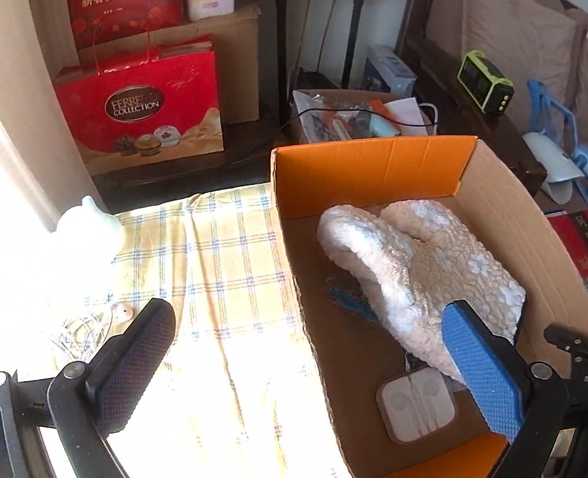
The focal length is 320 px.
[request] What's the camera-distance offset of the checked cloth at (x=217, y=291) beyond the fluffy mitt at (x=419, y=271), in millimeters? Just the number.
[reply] 67
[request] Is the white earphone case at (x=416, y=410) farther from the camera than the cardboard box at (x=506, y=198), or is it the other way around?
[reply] cardboard box
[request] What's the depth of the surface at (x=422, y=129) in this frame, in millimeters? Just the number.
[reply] 735
